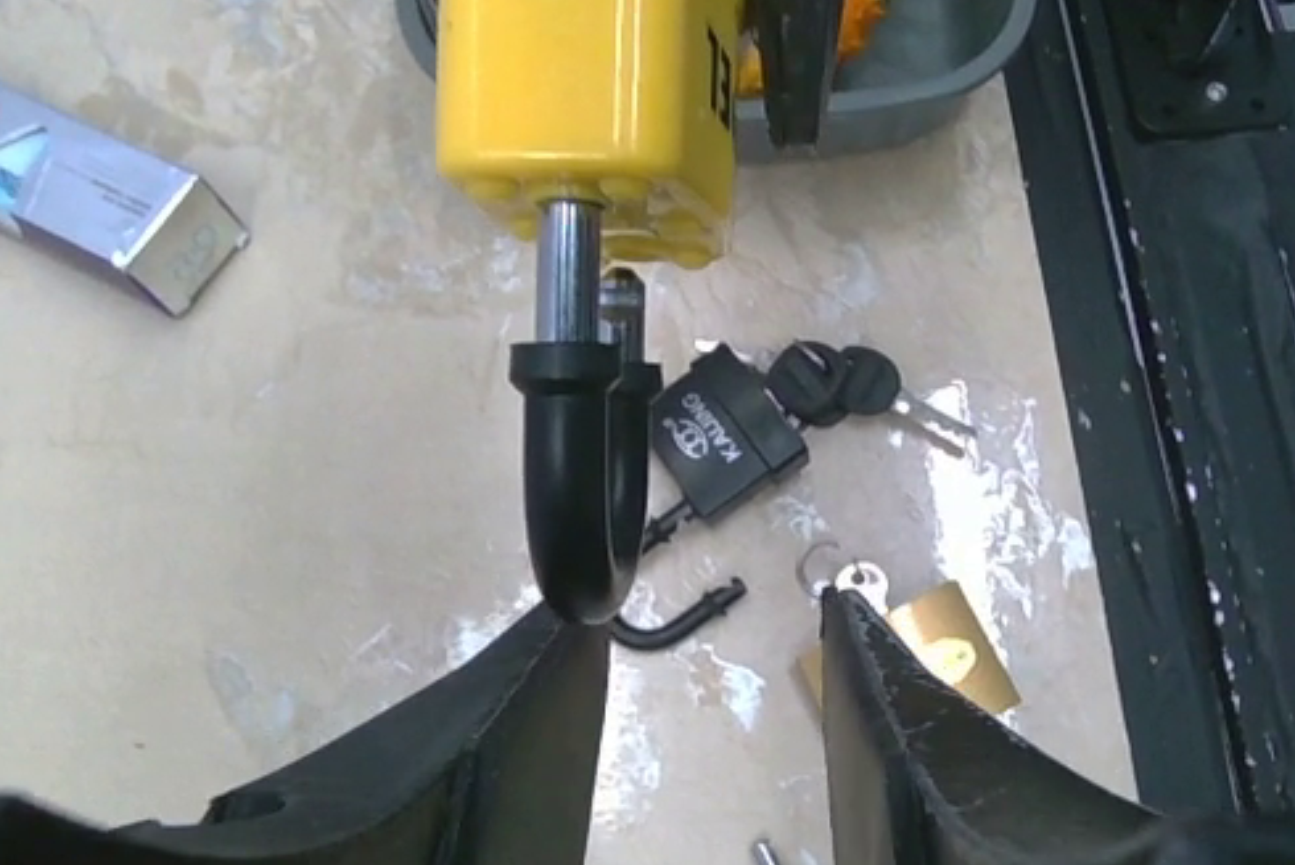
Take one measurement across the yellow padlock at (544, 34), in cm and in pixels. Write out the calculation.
Physical size: about 2.9 cm
Endpoints: (440, 34), (736, 34)
Size in pixels = 736 - 440 = 296 px
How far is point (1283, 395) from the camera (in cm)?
41.6
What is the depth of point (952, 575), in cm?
39.6
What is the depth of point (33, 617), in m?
0.383
